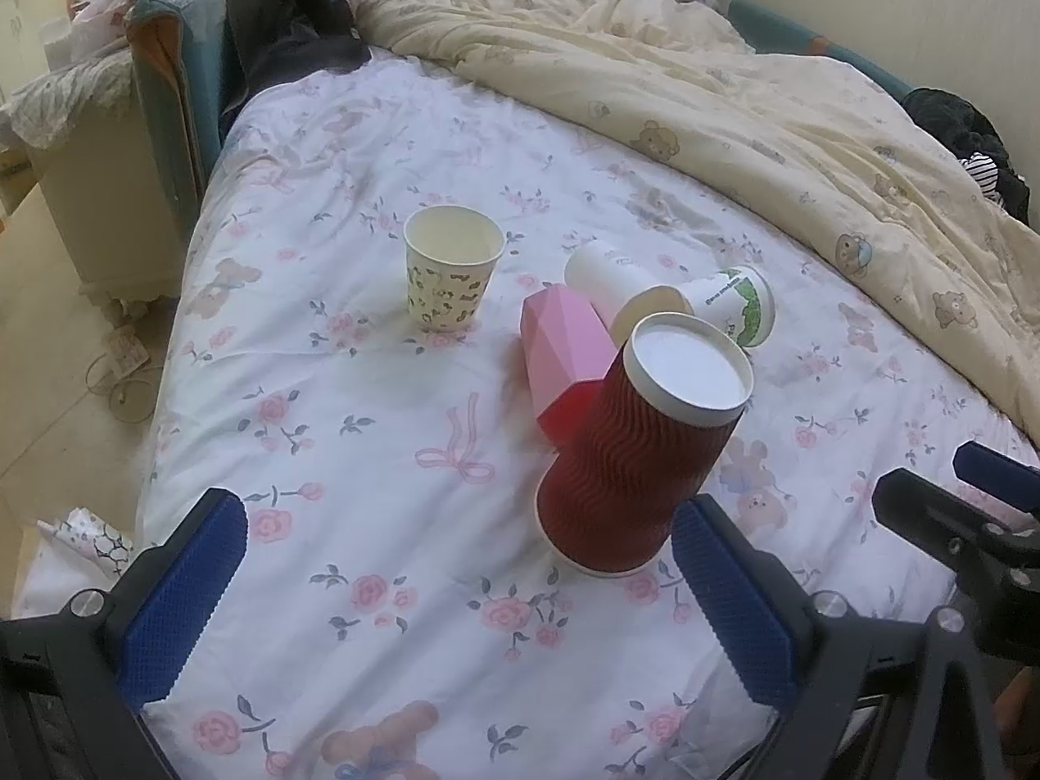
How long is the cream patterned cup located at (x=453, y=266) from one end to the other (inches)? 4 inches
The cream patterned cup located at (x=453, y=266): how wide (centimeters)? 6 centimeters
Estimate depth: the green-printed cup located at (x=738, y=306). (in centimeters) 34 centimeters
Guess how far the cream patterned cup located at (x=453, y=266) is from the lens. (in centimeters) 32 centimeters
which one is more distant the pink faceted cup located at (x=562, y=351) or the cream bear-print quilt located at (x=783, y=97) The cream bear-print quilt
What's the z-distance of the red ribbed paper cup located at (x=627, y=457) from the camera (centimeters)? 21 centimeters
